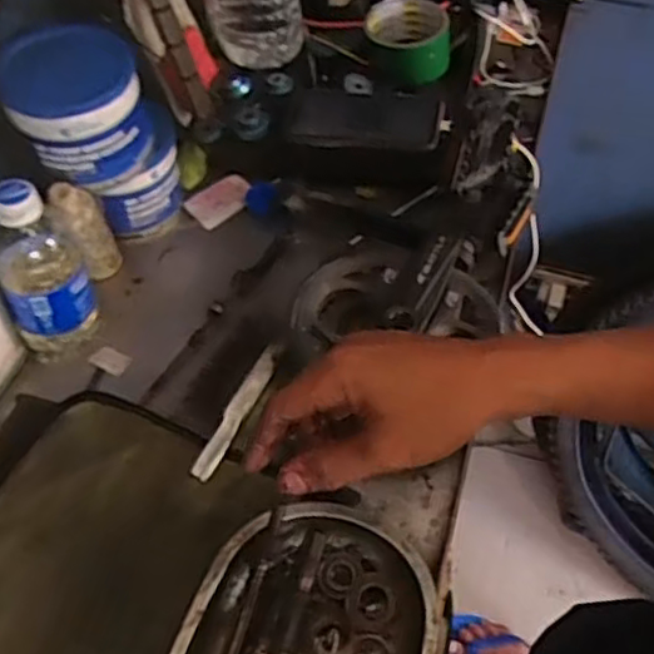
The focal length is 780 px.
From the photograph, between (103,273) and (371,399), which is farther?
(103,273)

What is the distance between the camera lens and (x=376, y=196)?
78.2 cm

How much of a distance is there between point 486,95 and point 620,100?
21.58 inches

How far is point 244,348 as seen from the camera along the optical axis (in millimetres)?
667

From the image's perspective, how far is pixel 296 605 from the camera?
536mm

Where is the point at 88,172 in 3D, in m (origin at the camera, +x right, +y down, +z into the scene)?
(-0.192, -0.127, 0.652)

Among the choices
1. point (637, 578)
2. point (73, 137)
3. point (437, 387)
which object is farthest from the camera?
point (637, 578)

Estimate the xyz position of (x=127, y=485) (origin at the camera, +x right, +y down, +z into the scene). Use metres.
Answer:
(-0.146, 0.116, 0.611)

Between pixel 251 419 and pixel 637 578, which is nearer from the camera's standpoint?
pixel 251 419

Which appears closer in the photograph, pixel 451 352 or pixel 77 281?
pixel 451 352

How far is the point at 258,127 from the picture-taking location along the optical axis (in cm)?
76.4

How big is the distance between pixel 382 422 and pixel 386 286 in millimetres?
258

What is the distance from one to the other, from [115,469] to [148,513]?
45 mm

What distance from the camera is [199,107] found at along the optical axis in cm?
75.3

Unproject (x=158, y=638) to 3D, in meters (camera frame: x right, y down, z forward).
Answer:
(-0.108, 0.202, 0.544)

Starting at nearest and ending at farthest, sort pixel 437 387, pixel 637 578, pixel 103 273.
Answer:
pixel 437 387 → pixel 103 273 → pixel 637 578

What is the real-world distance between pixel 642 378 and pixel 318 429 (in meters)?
0.186

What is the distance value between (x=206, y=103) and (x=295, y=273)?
0.609 feet

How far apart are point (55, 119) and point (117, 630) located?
0.366m

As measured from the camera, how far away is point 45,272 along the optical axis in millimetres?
623

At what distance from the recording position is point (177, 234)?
758 millimetres

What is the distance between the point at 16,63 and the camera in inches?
23.98

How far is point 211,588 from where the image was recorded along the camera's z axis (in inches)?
20.82
